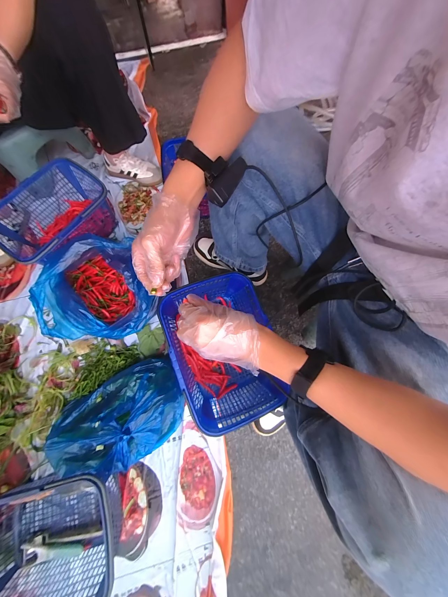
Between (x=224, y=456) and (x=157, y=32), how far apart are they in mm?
1833

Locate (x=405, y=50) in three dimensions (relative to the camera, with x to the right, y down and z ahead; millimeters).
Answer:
(130, -178, 158)

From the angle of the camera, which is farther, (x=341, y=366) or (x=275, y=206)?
(x=275, y=206)

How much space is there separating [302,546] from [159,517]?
0.390 m

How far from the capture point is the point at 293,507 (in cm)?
61.4

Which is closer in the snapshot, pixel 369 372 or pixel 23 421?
pixel 369 372

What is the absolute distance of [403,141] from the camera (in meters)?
0.177

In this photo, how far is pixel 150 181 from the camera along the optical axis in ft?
2.769

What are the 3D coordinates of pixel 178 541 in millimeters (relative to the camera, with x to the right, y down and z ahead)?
(-117, 625, 565)

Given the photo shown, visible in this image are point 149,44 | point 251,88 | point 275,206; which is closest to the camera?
point 251,88

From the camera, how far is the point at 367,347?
345 mm

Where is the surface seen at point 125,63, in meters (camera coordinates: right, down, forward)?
(-0.484, -1.152, 1.075)

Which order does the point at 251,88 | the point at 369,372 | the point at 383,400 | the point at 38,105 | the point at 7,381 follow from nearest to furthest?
the point at 383,400 < the point at 251,88 < the point at 369,372 < the point at 38,105 < the point at 7,381

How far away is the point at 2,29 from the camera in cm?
46.9

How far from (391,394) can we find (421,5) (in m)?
0.319

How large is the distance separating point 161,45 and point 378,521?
5.899ft

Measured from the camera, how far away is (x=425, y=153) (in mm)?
167

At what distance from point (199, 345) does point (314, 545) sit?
718mm

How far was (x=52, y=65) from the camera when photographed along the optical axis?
0.497 meters

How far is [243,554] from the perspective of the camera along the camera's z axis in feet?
1.856

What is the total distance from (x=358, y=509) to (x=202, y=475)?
1.646 feet

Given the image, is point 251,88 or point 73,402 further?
point 73,402

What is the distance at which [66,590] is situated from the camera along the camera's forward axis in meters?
0.454
